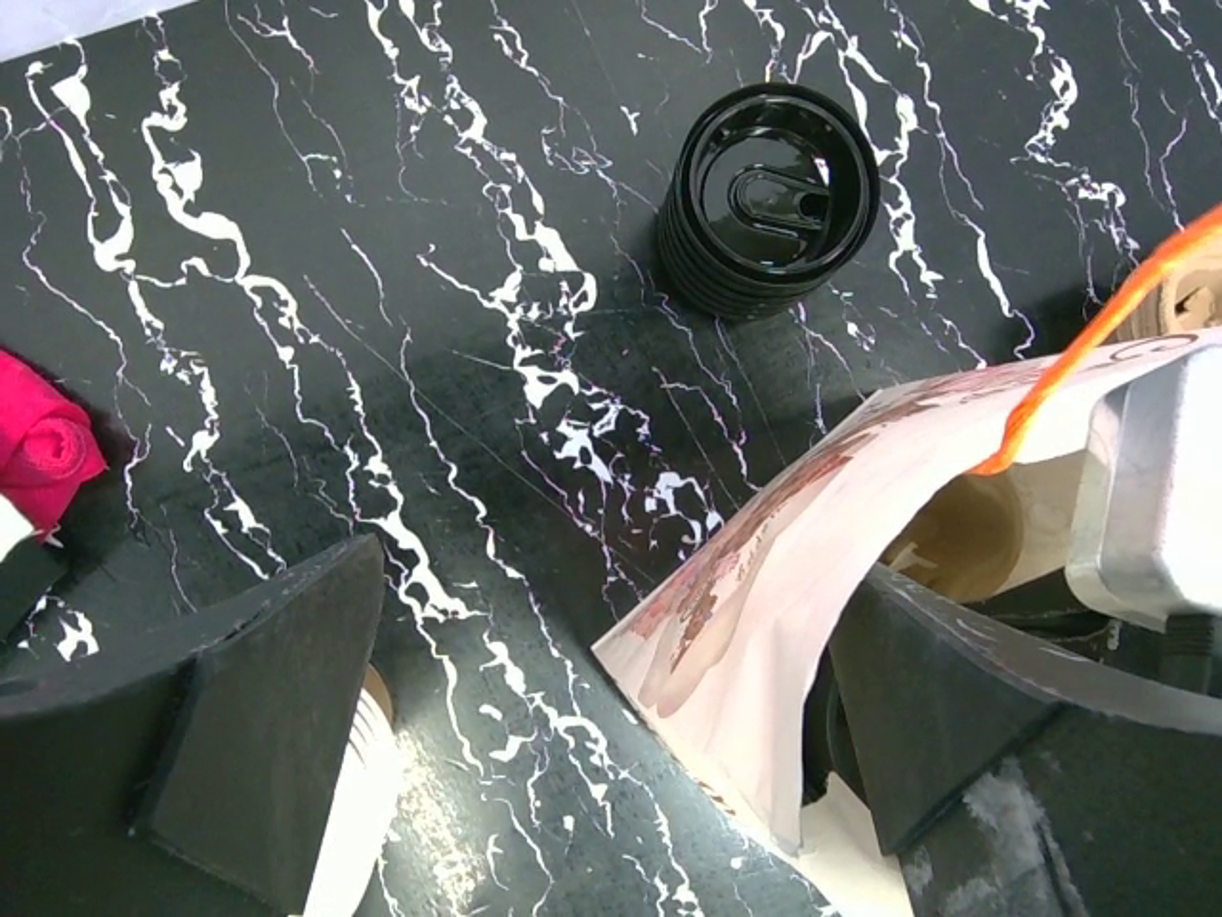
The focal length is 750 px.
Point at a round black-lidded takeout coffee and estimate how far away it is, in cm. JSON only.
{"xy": [770, 205], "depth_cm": 33.7}
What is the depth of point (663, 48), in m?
0.399
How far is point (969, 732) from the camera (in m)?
0.091
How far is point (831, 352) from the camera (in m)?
0.405
